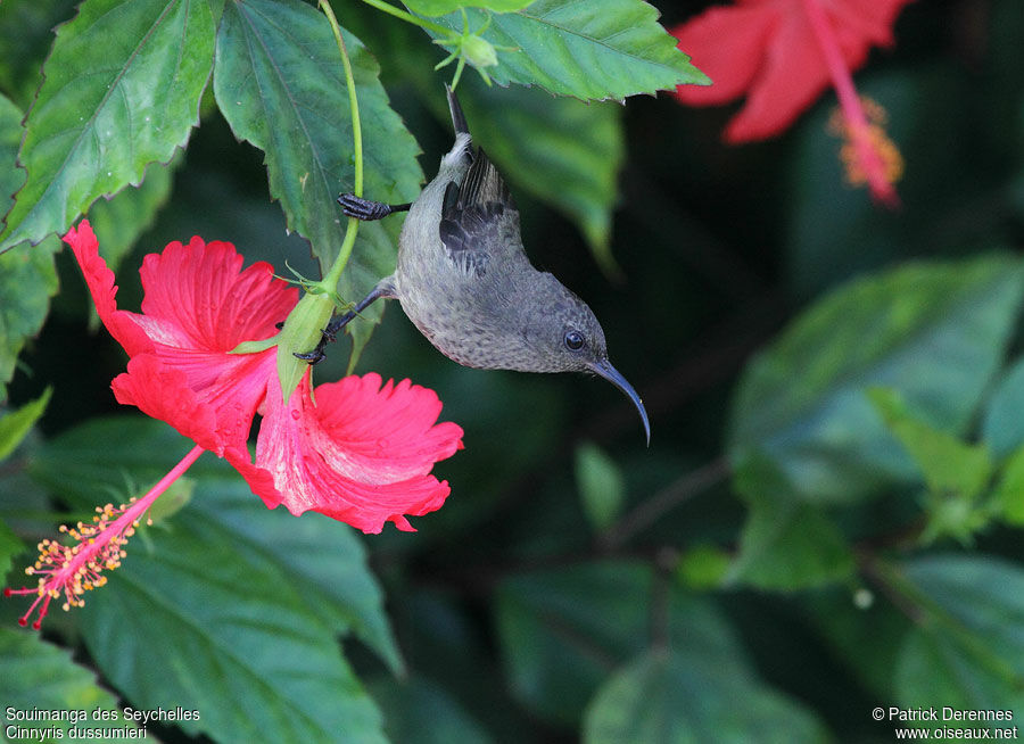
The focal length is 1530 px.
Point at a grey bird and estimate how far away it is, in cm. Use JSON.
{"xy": [480, 278], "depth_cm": 38.4}
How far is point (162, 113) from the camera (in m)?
0.377
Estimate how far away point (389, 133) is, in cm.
39.4
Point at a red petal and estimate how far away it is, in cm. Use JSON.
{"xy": [357, 451], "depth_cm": 38.9}
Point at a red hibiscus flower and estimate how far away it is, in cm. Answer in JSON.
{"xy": [224, 402], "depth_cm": 38.3}
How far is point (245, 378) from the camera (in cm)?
39.1
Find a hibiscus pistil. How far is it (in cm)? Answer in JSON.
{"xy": [90, 551], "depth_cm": 39.4}
